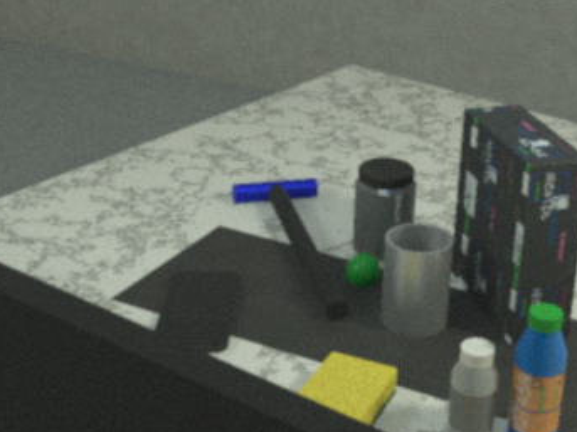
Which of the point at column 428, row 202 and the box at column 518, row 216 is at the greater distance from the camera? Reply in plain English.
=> The point at column 428, row 202 is the farther one.
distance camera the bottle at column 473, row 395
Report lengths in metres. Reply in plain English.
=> That's 0.96 meters.
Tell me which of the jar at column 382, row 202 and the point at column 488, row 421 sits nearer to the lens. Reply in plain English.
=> The point at column 488, row 421, I think.
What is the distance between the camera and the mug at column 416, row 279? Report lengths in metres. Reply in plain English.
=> Its depth is about 1.13 meters.
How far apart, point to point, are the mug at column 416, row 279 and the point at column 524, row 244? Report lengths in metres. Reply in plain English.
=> approx 0.12 meters
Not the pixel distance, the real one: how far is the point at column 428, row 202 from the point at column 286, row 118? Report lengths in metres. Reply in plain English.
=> 0.37 meters or so.
